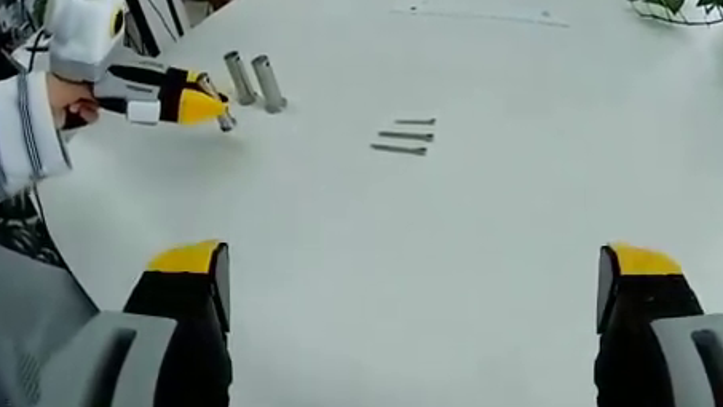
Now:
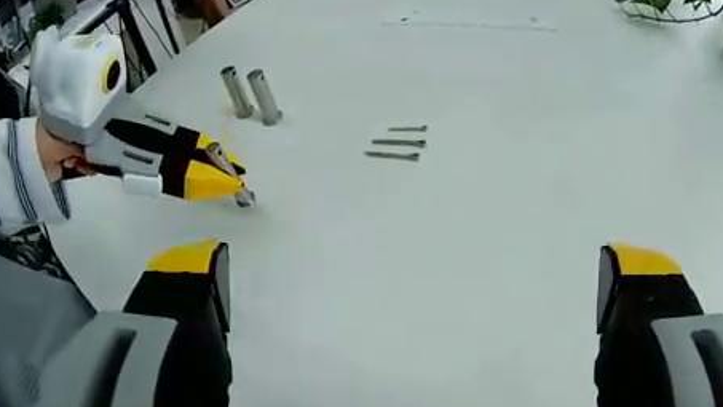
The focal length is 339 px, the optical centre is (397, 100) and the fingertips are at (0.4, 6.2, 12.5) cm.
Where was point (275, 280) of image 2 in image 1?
[276, 270]
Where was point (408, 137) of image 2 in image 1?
[415, 130]
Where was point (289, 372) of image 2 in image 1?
[289, 365]
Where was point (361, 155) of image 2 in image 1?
[367, 148]
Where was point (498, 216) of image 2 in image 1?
[505, 214]
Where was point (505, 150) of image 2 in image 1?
[513, 146]
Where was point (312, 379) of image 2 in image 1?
[312, 372]
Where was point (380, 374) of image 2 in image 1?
[382, 371]
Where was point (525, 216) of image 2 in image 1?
[533, 215]
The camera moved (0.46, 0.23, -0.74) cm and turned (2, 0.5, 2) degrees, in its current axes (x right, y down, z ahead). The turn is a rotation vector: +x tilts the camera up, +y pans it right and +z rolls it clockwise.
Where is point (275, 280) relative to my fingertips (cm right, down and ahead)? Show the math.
In image 1: (276, 270)
Lens distortion: too large to triangulate
Depth by eye ~ 21.9 cm
Right of the camera ~ -9.3 cm
Down from the camera ~ 13.6 cm
Offset = (right, down, depth) - fingertips = (-9.3, 13.6, 21.9) - (0.4, 6.2, 12.5) = (-9.7, 7.4, 9.4) cm
Between the fingers? no
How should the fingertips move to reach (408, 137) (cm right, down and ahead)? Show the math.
In image 1: (415, 130)
Lens distortion: small
Corrected for the turn = (415, 130) rotated by (-2, -0.5, -2) degrees = (413, 141)
Disparity in x = 413 - 408 = 5 px, too small to triangulate
Depth by eye ~ 33.5 cm
Right of the camera = (x - centre x) * depth / focal length = (408 - 397) * 33.5 / 339 = 1.1 cm
Down from the camera = (y - centre y) * depth / focal length = (137 - 100) * 33.5 / 339 = 3.7 cm
Offset = (right, down, depth) - fingertips = (1.1, 3.7, 33.5) - (0.4, 6.2, 12.5) = (0.7, -2.5, 21.0) cm
Between the fingers? no
